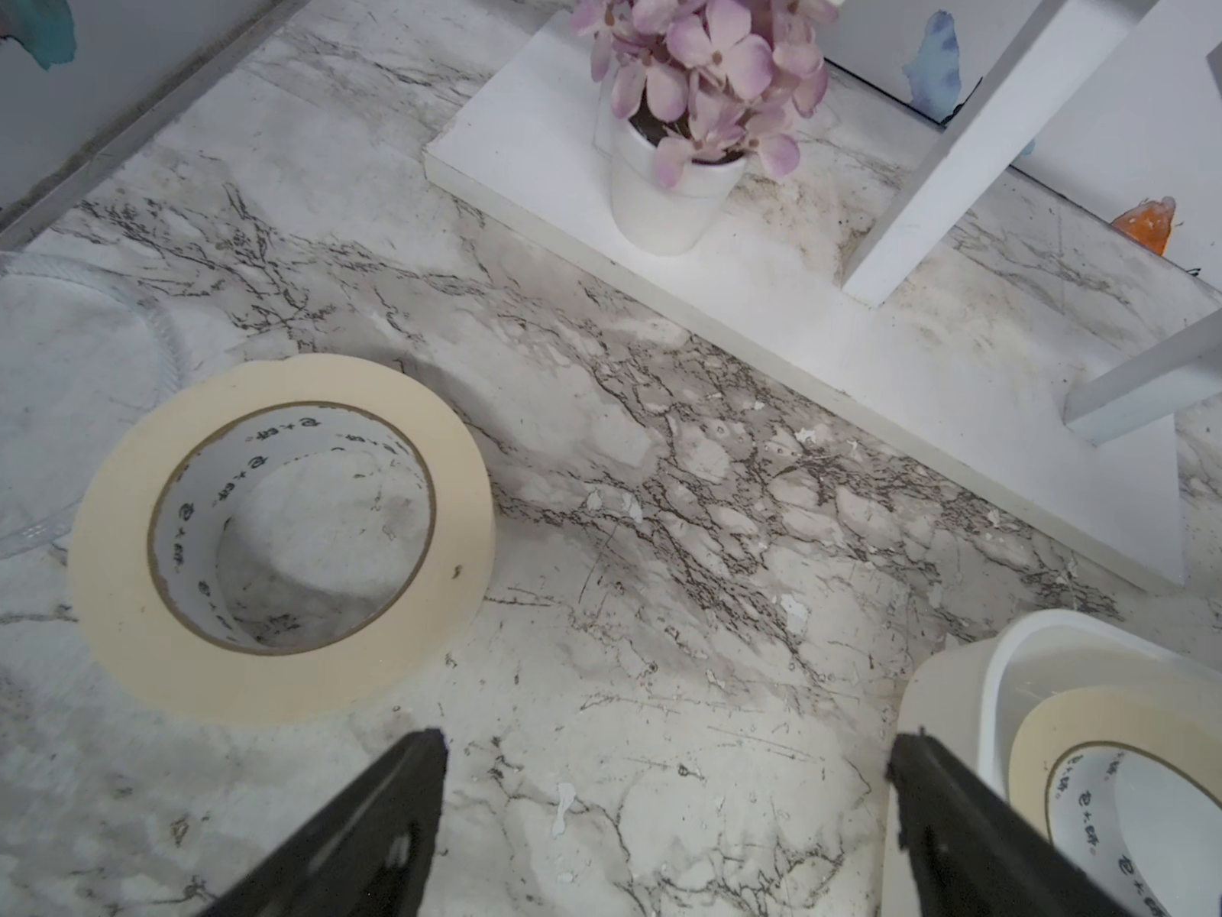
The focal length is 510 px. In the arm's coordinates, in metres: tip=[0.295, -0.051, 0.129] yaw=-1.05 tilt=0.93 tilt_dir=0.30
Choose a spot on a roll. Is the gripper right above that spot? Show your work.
Roll: at (265, 415)
Spot straight below the gripper: (580, 736)
Gap right in the picture: about -0.121 m
Gap up in the picture: about 0.096 m
Picture right, in the arm's axes = (cos(yaw), sin(yaw)) = (cos(-1.05), sin(-1.05)) = (0.498, -0.867)
Picture up, in the arm's axes = (-sin(yaw), cos(yaw)) = (0.867, 0.498)
Move = gap right * picture right + gap up * picture up = -0.121 * (0.498, -0.867) + 0.096 * (0.867, 0.498) = (0.023, 0.153) m
Target = tip + move = (0.295, -0.051) + (0.023, 0.153) = (0.318, 0.102) m
Length of the move = sqrt(0.023^2 + 0.153^2) = 0.155 m
Lined up (within 0.02 m)? 0.155 >= 0.02, so no
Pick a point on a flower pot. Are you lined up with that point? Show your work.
Flower pot: at (662, 218)
Spot straight below the gripper: (580, 736)
Gap right in the picture: about 0.018 m
Gap up in the picture: about 0.209 m
Picture right, in the arm's axes = (cos(yaw), sin(yaw)) = (cos(-1.05), sin(-1.05)) = (0.498, -0.867)
Picture up, in the arm's axes = (-sin(yaw), cos(yaw)) = (0.867, 0.498)
Move = gap right * picture right + gap up * picture up = 0.018 * (0.498, -0.867) + 0.209 * (0.867, 0.498) = (0.190, 0.088) m
Target = tip + move = (0.295, -0.051) + (0.190, 0.088) = (0.485, 0.037) m
Length of the move = sqrt(0.190^2 + 0.088^2) = 0.209 m
Lined up (within 0.02 m)? 0.209 >= 0.02, so no
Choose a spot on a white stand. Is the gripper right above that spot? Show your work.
White stand: at (1069, 36)
Spot straight below the gripper: (580, 736)
Gap right in the picture: about 0.135 m
Gap up in the picture: about 0.210 m
Picture right, in the arm's axes = (cos(yaw), sin(yaw)) = (cos(-1.05), sin(-1.05)) = (0.498, -0.867)
Picture up, in the arm's axes = (-sin(yaw), cos(yaw)) = (0.867, 0.498)
Move = gap right * picture right + gap up * picture up = 0.135 * (0.498, -0.867) + 0.210 * (0.867, 0.498) = (0.249, -0.012) m
Target = tip + move = (0.295, -0.051) + (0.249, -0.012) = (0.544, -0.063) m
Length of the move = sqrt(0.249^2 + (-0.012)^2) = 0.249 m
Lined up (within 0.02 m)? 0.249 >= 0.02, so no
